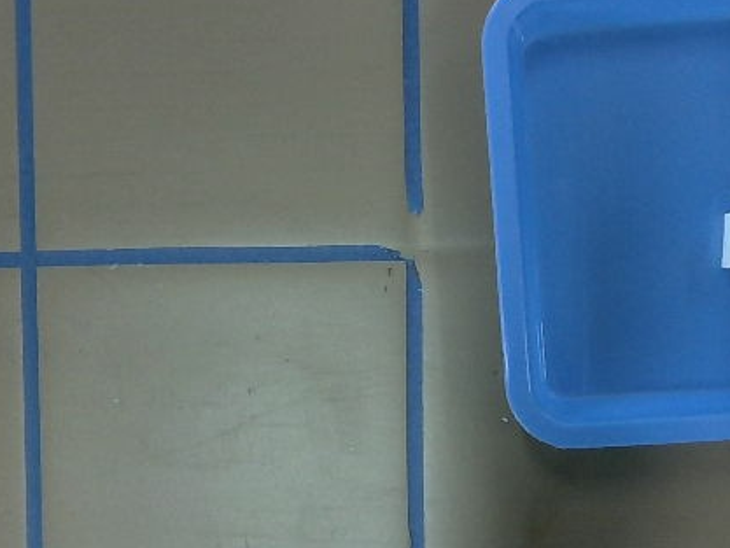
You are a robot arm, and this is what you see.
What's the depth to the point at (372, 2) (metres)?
0.493 m
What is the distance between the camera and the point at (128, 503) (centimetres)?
51.4 cm
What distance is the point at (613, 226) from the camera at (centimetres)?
47.1 cm
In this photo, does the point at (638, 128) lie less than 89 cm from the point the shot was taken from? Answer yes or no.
Yes
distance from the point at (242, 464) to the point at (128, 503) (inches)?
3.0 in
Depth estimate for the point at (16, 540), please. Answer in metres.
0.524 m
